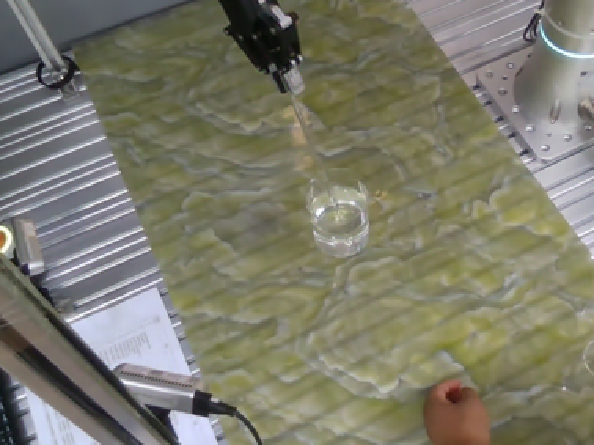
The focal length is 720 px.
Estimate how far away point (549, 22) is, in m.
1.10
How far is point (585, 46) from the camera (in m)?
1.09
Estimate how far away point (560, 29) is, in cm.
108.6
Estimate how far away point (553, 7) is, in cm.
107.2
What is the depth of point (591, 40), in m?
1.08
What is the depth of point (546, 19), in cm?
110.9
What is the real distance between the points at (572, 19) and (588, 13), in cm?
2.7
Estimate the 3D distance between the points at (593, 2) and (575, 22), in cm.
4.6
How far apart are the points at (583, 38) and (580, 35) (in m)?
0.008
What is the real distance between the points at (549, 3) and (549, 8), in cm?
0.7
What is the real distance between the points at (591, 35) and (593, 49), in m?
0.03
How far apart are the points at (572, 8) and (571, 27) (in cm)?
3.5
